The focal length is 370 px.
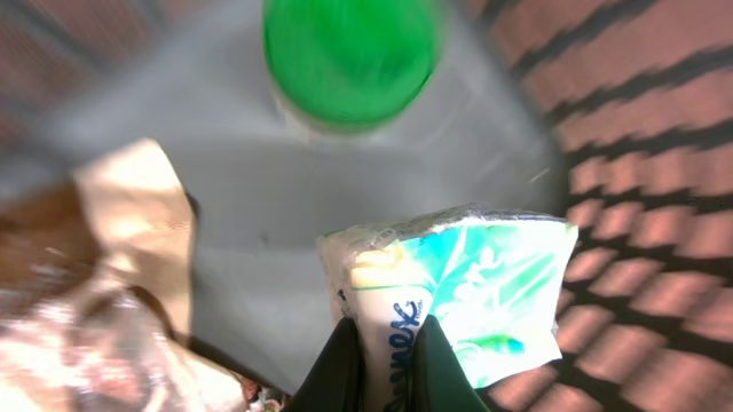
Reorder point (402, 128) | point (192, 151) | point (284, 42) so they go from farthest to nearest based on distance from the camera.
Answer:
1. point (402, 128)
2. point (192, 151)
3. point (284, 42)

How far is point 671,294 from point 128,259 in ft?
0.806

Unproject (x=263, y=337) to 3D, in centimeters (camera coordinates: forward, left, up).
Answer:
(22.0, 6.1, -7.7)

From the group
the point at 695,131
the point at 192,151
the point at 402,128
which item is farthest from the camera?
the point at 402,128

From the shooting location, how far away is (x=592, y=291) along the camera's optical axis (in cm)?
18.2

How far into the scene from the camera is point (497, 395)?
0.561 ft

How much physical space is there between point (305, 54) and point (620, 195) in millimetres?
180

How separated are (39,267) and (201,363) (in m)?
0.090

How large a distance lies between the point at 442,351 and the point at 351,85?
10.6 cm

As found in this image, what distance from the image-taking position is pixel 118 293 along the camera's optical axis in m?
0.176

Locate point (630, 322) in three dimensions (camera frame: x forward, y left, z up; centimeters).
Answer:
(15.7, -11.2, -4.9)

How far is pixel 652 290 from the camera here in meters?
0.161

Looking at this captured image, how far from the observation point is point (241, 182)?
216 mm

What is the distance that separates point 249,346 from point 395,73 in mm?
173

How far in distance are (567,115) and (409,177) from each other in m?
0.098

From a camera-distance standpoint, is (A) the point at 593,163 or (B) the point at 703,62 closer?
(B) the point at 703,62

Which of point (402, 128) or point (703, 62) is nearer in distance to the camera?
point (703, 62)

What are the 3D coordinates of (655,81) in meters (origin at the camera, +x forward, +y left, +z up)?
(0.162, -0.127, 0.055)

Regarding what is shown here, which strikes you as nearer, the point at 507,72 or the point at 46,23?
the point at 46,23

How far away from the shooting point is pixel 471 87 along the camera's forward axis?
0.775ft

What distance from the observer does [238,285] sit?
0.217 meters

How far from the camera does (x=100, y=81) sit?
0.605 feet

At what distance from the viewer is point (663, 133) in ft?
0.565
